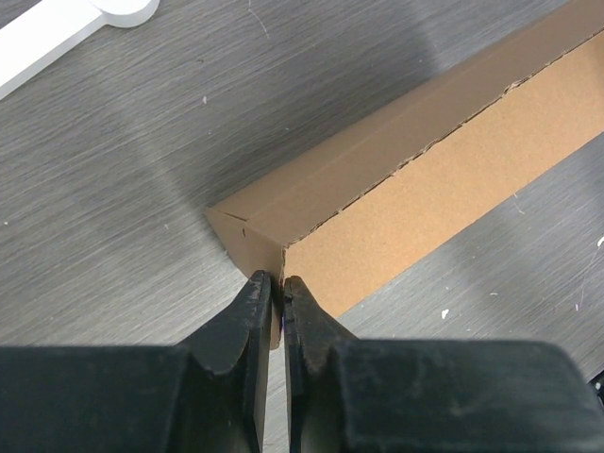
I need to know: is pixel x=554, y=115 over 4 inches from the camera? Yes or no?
Yes.
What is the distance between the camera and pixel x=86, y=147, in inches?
12 inches.
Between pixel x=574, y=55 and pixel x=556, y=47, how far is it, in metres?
0.01 metres.
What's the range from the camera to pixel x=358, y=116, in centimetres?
39 centimetres.
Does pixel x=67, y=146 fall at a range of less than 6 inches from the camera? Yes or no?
No.
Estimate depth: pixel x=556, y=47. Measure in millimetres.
223 millimetres.
